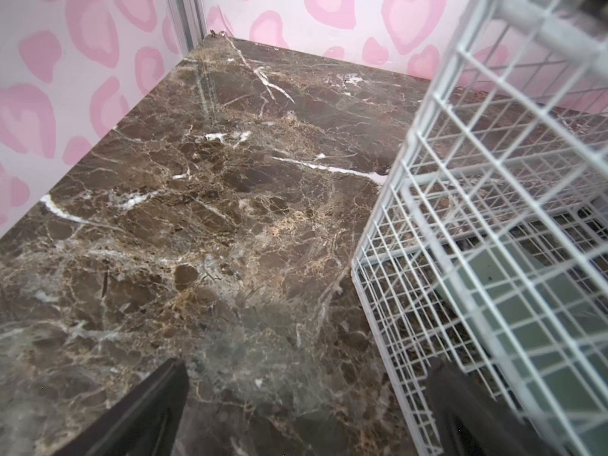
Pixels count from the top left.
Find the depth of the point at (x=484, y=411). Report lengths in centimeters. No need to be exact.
Around 7 cm
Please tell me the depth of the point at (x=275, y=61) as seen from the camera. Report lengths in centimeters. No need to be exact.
Around 34 cm
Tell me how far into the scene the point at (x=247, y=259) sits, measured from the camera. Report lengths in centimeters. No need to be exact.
Around 18 cm
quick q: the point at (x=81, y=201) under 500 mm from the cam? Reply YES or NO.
YES
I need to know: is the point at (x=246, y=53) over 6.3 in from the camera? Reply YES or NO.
YES
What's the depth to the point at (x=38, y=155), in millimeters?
Around 236 mm
